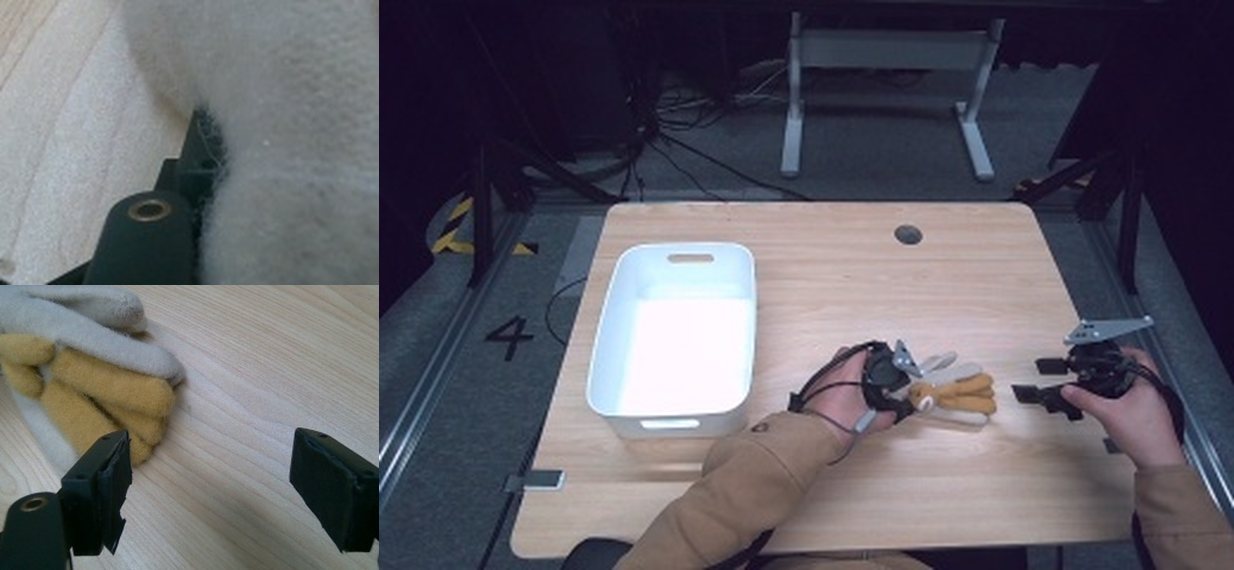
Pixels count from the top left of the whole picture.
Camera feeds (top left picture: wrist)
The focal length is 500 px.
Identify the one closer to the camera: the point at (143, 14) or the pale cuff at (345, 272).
pale cuff at (345, 272)
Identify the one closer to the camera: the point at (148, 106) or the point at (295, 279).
point at (295, 279)
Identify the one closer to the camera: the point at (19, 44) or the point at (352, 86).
point at (352, 86)
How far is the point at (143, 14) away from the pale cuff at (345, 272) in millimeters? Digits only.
78
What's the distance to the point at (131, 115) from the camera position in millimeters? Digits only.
119
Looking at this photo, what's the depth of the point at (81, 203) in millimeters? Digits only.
112
